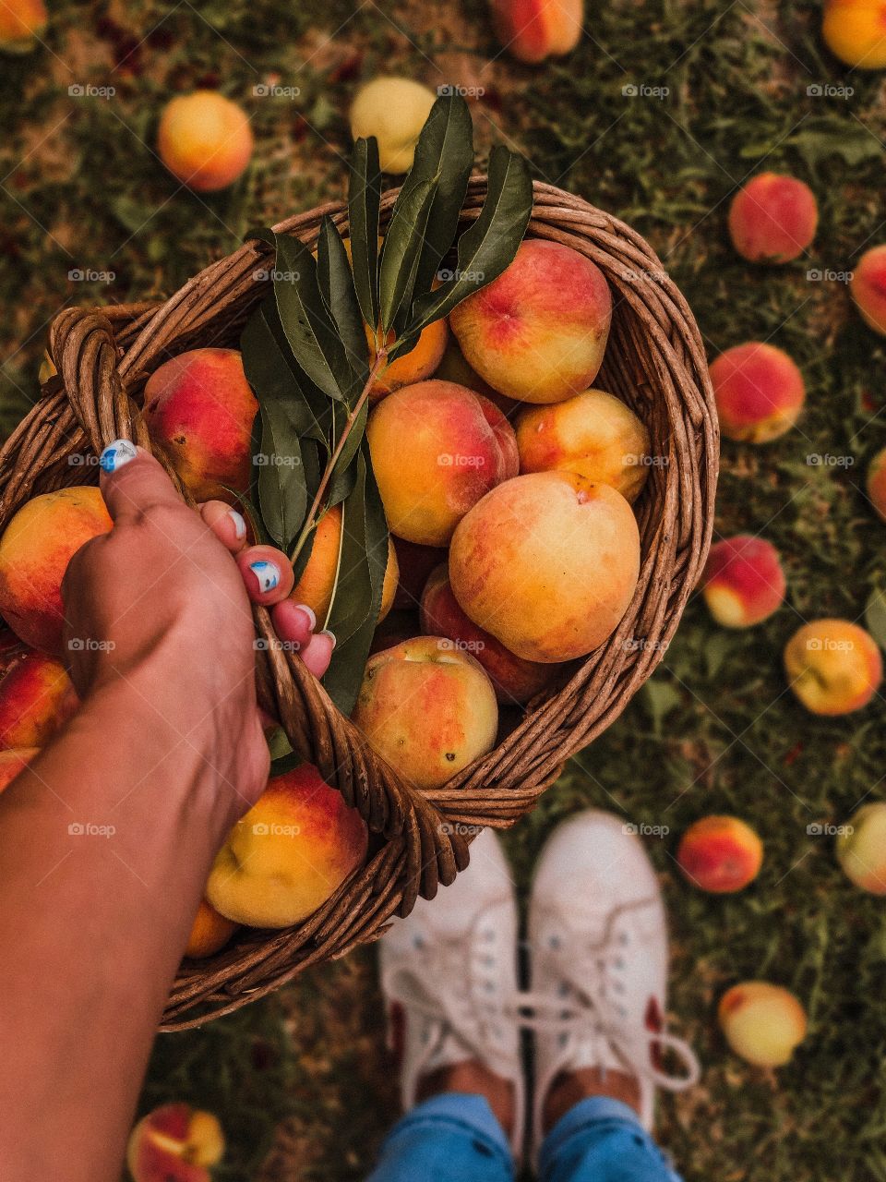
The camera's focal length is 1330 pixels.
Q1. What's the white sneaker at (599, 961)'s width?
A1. 8.5 centimetres.

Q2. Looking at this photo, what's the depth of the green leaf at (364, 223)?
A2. 58.7 centimetres.

